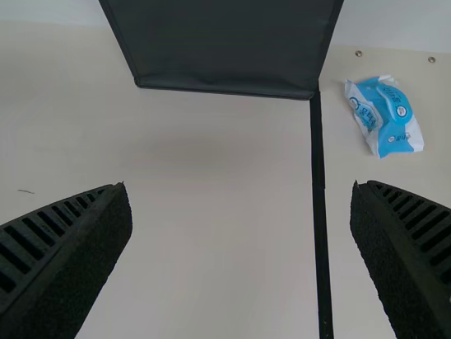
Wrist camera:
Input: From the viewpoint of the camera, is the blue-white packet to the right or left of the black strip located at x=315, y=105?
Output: Right.
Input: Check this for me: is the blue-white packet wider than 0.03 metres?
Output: Yes.
